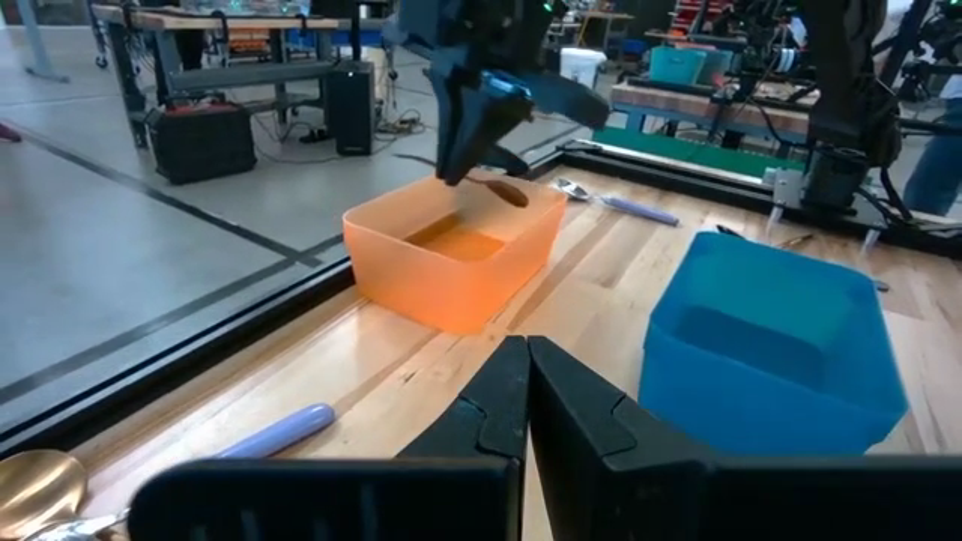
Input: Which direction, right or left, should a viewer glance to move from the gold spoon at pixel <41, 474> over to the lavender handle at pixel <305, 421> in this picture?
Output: right
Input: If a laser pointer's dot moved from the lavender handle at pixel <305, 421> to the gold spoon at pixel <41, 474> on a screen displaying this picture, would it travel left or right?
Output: left
